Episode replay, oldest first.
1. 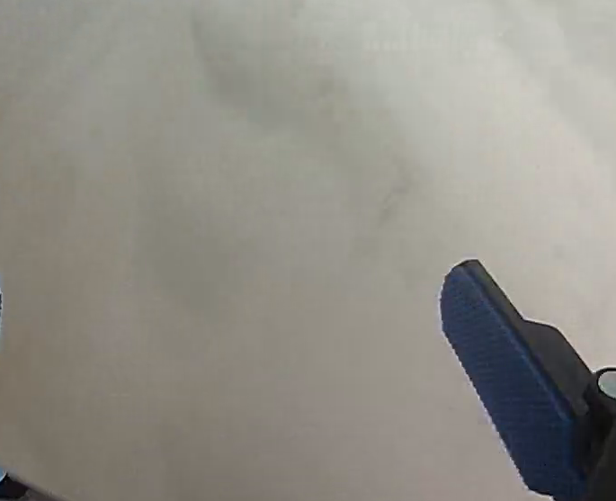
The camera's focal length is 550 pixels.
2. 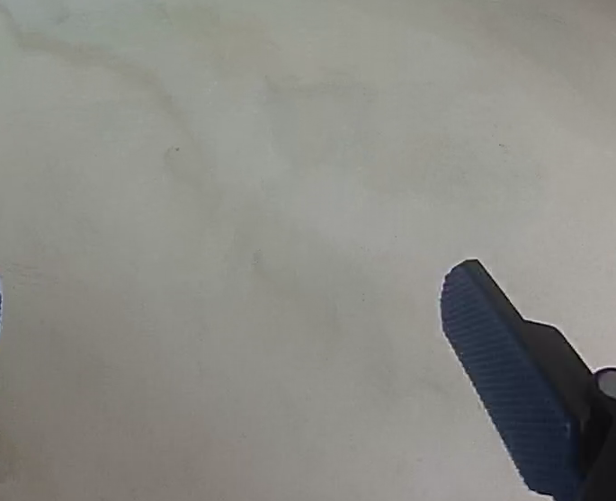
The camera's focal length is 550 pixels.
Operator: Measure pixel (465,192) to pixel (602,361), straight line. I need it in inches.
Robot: Roughly 4.8 in.
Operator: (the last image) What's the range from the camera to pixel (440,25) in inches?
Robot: Roughly 14.6 in.
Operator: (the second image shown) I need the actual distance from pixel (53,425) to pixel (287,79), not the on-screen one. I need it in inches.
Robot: Roughly 9.7 in.
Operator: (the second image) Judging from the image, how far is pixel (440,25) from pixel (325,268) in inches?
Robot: Roughly 8.4 in.
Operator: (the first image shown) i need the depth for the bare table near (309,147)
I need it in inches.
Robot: Roughly 14.1 in.
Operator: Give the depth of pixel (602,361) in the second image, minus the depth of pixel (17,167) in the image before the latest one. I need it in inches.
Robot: -3.4 in.
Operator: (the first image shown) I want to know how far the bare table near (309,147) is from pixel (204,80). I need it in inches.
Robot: Roughly 3.8 in.
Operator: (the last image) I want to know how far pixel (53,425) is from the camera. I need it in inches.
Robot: Roughly 9.0 in.
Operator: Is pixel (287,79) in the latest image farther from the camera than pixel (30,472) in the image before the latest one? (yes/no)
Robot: Yes.
